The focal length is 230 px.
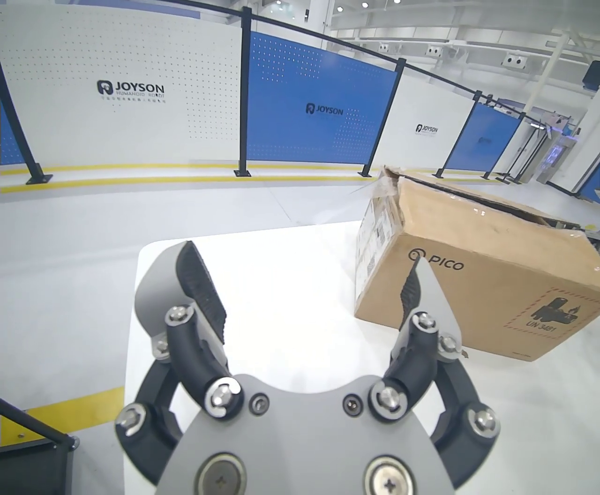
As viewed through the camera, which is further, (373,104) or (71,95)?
(373,104)

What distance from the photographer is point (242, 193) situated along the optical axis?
181.0 cm

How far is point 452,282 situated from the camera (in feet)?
0.868

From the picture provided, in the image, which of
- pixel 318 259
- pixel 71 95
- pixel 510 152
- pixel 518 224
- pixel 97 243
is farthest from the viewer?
pixel 510 152

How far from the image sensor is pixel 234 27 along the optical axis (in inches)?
56.31

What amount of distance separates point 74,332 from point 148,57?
5.441 feet

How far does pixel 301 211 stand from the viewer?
1788 mm

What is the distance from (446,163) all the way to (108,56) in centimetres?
382.5

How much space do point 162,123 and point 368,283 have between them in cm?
201.4

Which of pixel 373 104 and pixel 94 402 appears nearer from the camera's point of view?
pixel 94 402

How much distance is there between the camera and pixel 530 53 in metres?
4.034

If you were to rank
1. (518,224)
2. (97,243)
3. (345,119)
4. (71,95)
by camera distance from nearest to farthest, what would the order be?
(518,224) < (97,243) < (71,95) < (345,119)

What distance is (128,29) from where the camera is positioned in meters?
1.216

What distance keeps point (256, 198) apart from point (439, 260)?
5.595 ft

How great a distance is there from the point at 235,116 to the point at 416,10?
6.616 m

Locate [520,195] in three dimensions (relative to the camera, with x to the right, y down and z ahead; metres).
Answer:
(3.627, -0.885, 3.574)

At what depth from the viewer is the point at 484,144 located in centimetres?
328.8

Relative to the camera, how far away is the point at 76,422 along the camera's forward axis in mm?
570

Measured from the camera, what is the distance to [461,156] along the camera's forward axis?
326.3cm

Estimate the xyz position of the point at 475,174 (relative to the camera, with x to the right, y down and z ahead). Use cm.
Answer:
(296.9, -128.4, 382.0)

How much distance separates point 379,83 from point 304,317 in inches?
99.82

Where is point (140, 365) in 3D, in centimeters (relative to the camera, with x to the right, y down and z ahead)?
(-18.4, 13.1, 23.7)

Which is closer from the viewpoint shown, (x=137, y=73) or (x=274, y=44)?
(x=137, y=73)
